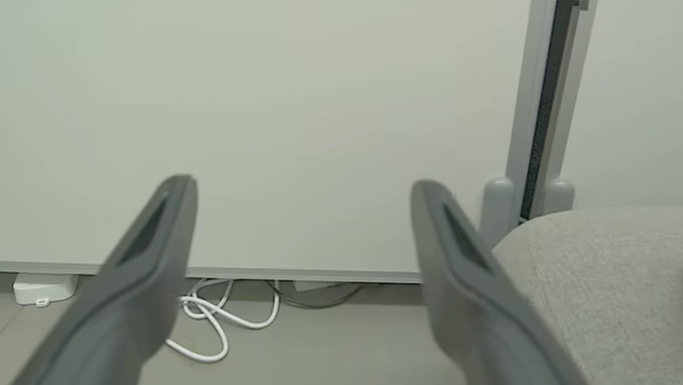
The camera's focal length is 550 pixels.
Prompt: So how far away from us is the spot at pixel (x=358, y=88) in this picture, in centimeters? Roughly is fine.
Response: roughly 69 cm

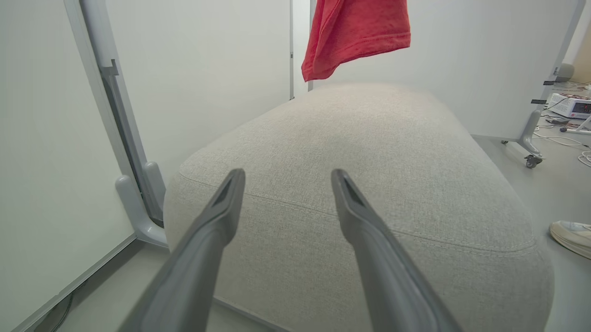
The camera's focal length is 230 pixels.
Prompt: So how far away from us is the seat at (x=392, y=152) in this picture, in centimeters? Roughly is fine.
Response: roughly 35 cm

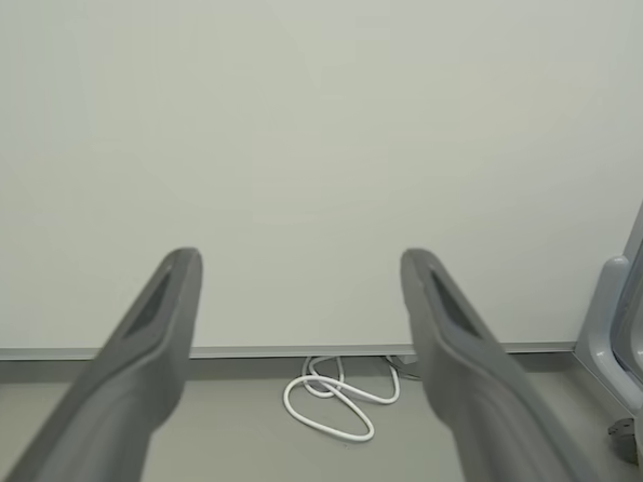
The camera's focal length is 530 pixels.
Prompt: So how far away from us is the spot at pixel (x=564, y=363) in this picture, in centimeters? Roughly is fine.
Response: roughly 95 cm

